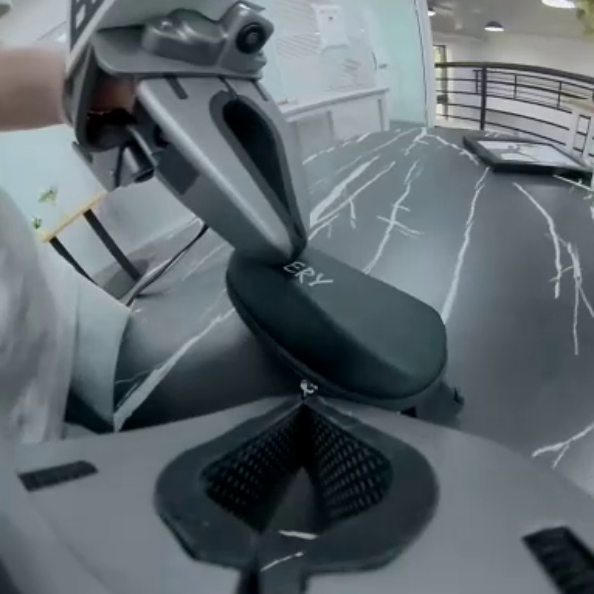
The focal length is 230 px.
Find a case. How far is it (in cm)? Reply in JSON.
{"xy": [346, 331], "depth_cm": 9.1}
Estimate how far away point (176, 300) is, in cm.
22.9
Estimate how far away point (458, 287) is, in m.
0.156
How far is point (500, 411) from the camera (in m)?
0.095
